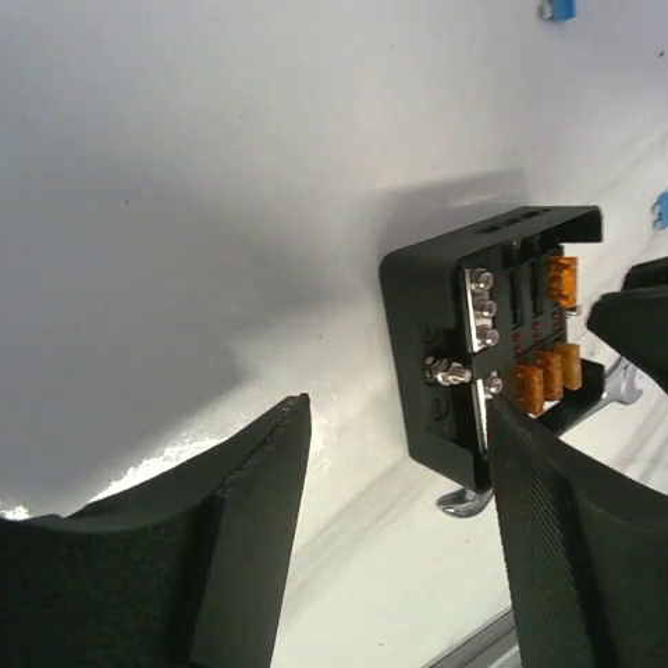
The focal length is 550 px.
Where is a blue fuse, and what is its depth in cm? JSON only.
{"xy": [665, 208], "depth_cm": 31.2}
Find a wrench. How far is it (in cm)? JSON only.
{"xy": [461, 504], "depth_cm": 23.4}
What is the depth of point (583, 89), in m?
0.24
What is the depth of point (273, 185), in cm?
15.4
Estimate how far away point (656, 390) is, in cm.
35.4
